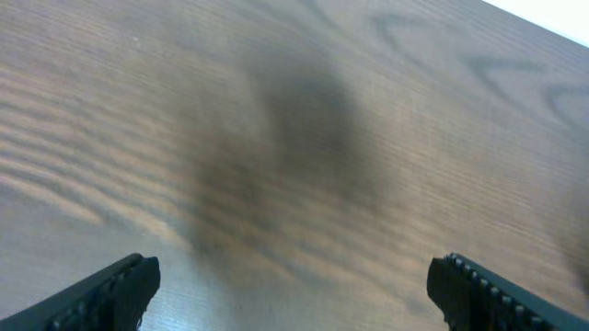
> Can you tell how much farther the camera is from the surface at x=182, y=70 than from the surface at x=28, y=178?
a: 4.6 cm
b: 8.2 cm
a
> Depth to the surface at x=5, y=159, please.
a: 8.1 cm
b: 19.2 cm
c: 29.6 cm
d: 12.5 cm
b
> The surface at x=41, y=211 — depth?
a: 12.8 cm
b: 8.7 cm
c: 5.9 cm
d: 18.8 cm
d
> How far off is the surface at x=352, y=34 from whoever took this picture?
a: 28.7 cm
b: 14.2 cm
a
